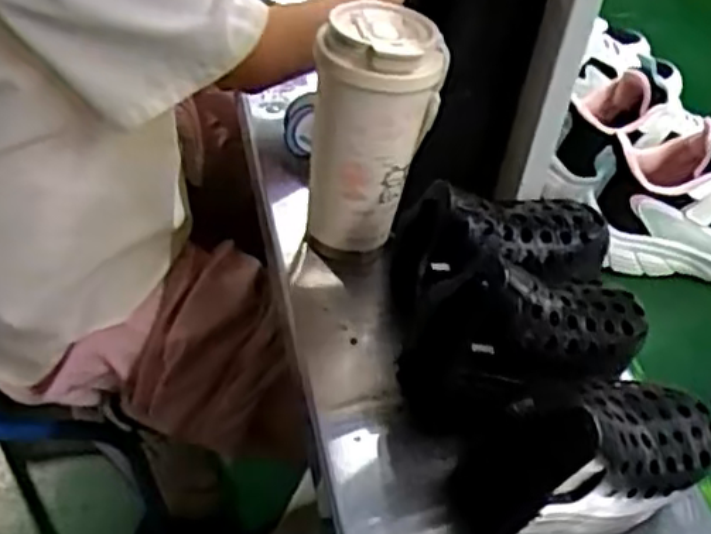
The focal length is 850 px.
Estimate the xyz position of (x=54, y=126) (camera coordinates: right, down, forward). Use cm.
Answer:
(-26.1, -12.2, 75.0)

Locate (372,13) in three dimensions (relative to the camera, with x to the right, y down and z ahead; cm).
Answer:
(1.2, -17.7, 59.0)

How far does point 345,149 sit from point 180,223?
0.305m

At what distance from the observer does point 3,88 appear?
2.354 feet

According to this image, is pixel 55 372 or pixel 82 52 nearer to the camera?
pixel 82 52

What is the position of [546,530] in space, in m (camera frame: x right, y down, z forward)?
(0.106, 0.146, 0.471)

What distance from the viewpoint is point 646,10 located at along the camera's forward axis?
3.706 ft

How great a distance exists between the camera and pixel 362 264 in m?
0.674

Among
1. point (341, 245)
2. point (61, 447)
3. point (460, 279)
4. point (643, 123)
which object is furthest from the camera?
point (61, 447)

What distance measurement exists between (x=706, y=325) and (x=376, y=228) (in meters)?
0.325

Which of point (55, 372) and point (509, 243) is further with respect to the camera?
point (55, 372)

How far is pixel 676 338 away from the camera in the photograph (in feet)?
2.491

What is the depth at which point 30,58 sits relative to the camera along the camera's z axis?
69.6 centimetres

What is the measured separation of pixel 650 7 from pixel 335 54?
0.734m

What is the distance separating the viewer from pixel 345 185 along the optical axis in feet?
2.026

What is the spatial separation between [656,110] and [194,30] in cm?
41.1

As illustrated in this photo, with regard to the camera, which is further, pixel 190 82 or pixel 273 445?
pixel 273 445

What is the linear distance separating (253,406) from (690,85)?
2.722ft

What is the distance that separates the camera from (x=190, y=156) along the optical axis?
3.465ft

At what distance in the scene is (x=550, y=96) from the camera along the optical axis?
1.942 ft

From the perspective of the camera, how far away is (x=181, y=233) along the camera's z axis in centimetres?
87.7

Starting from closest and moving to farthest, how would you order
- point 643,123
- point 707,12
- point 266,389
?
point 643,123 → point 266,389 → point 707,12

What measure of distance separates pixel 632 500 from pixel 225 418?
50.7 cm
